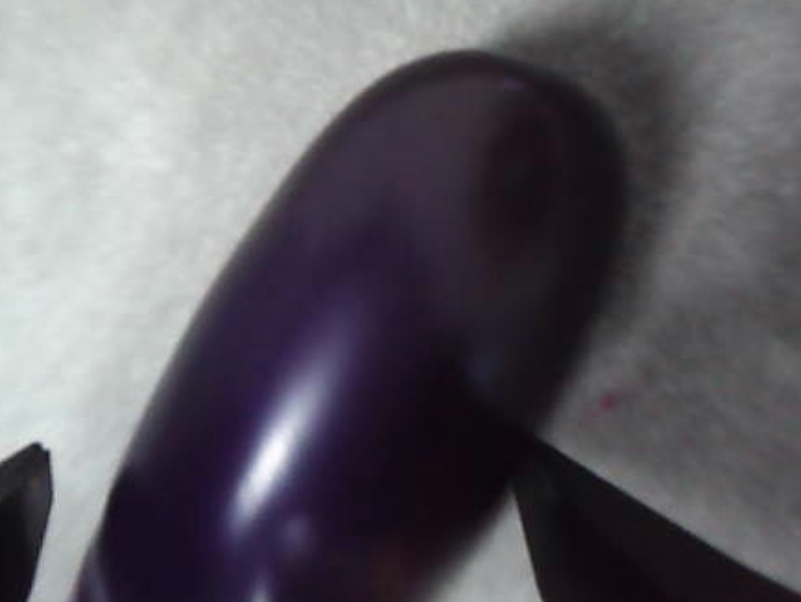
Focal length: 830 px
- To aim at the glossy dark purple eggplant, where should the TCP go, across and up or down?
A) right by 0.01 meters, up by 0.02 meters
B) right by 0.01 meters, down by 0.02 meters
- A
- Guess how far the glossy dark purple eggplant is from the lens.
A) 0.10 meters
B) 0.19 meters
- A
